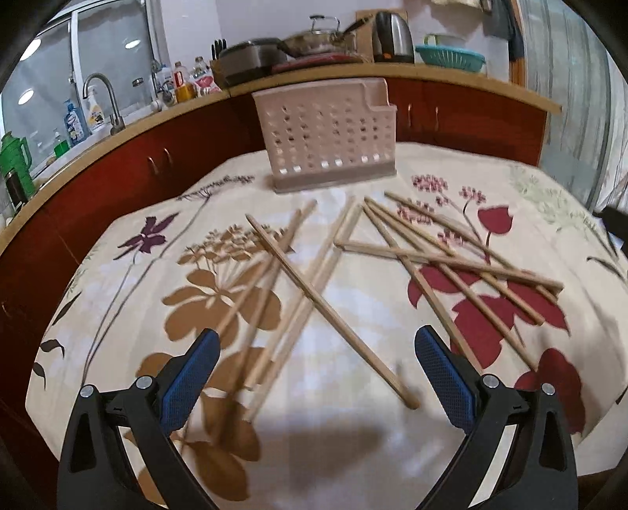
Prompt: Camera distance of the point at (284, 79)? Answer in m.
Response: 0.624 m

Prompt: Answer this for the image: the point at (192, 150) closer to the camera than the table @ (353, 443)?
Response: no

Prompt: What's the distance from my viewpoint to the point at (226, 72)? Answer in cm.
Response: 78.0 cm

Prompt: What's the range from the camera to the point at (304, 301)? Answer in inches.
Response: 7.5 in

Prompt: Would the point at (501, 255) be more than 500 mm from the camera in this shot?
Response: no

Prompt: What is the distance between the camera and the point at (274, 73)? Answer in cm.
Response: 73.8 cm

